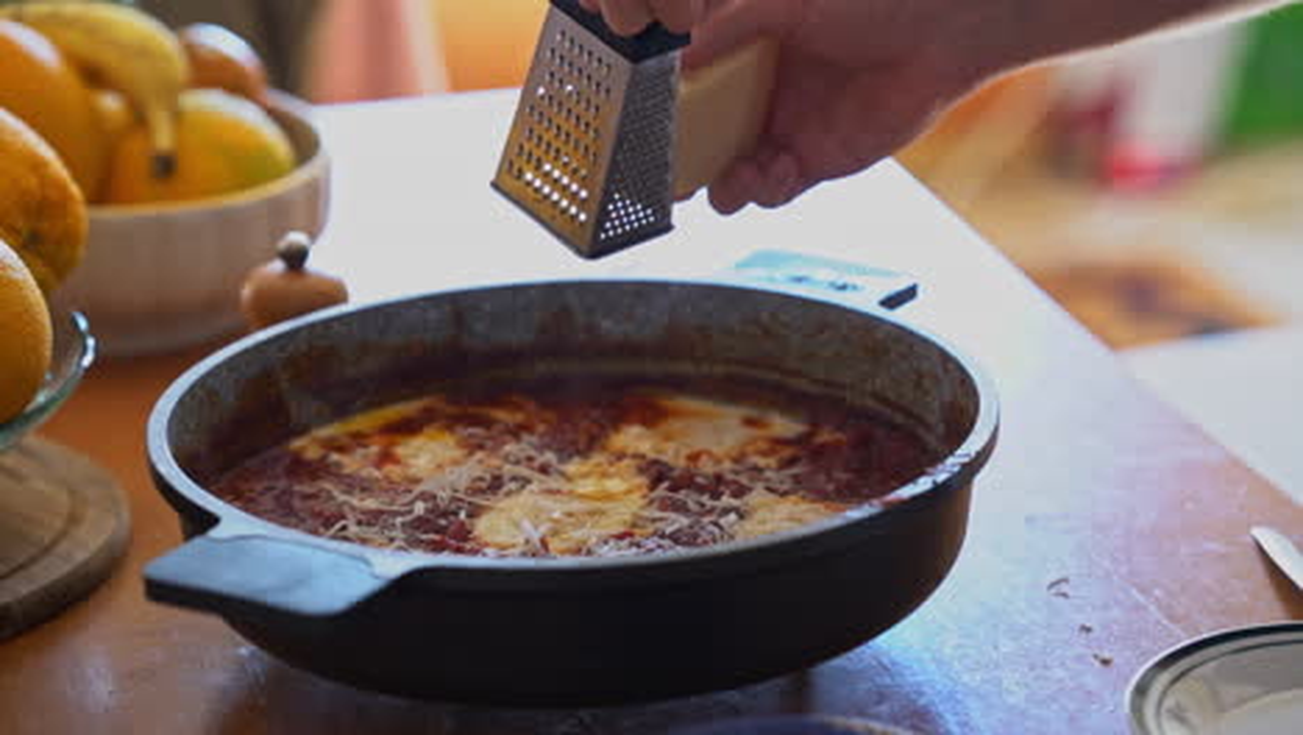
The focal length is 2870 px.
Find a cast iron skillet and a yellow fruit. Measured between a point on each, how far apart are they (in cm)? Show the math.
Cast iron skillet: pixel (572, 597), depth ≈ 88.1 cm
Yellow fruit: pixel (204, 151), depth ≈ 124.1 cm
Gap in the image plane ≈ 23.5 cm
Depth gap = 124.1 - 88.1 = 36.0 cm
Straight-line distance = sqrt(gap in the image plane^2 + depth gap^2) = sqrt(23.5^2 + 36.0^2) = 43.0 cm
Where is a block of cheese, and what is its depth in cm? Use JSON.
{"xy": [719, 115], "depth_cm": 113.2}
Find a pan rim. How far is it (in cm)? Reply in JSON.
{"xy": [430, 560], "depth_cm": 87.3}
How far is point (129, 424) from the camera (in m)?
1.165
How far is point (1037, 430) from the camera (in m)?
1.148
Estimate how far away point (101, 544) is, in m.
1.054
